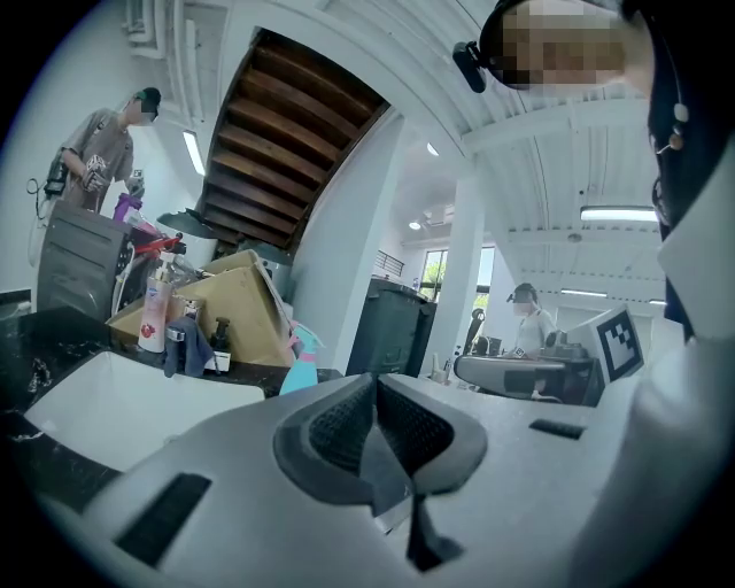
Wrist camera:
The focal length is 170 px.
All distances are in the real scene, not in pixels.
The vector from point (306, 203) to point (246, 256) has a length of 4.3 feet.
In this image, the depth of point (252, 360) is roughly 1.5 feet.
The depth at point (386, 133) is 3.9 feet.
Point (298, 271) is at a depth of 6.5 feet.
Looking through the camera, point (424, 365) is about 4.4 feet away.
In camera coordinates, point (306, 203) has a depth of 5.9 feet.
Seen from the camera, point (246, 256) lies at a depth of 2.5 feet.
Point (526, 239) appears at a camera distance of 7.1 feet.
